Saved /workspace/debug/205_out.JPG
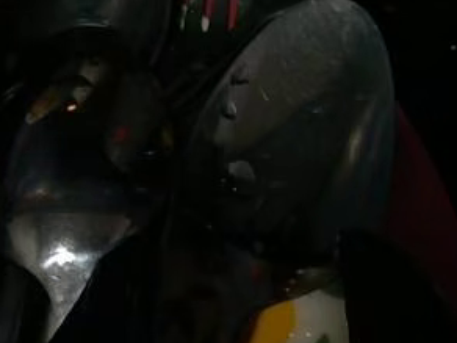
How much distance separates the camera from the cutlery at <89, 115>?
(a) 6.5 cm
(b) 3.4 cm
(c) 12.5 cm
c
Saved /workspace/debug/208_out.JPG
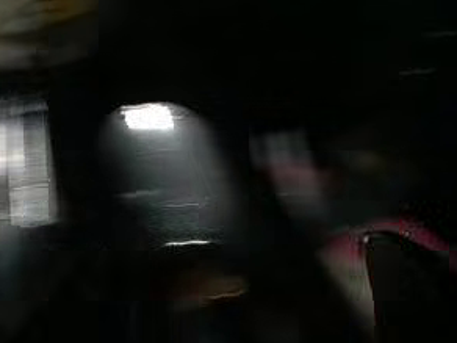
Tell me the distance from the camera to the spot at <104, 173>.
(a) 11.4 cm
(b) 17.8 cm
b
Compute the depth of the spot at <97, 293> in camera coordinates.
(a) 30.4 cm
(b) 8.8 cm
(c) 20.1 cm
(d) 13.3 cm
b
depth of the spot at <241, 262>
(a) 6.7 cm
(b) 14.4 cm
b
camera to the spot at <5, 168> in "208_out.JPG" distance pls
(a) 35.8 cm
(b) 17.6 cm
b
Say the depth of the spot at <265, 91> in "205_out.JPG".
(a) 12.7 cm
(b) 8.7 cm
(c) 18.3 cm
a
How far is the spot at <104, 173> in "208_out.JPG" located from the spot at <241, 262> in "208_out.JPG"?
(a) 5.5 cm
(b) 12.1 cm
a
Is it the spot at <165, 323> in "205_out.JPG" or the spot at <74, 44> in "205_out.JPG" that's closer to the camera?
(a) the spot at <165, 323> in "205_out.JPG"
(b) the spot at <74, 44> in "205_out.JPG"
a
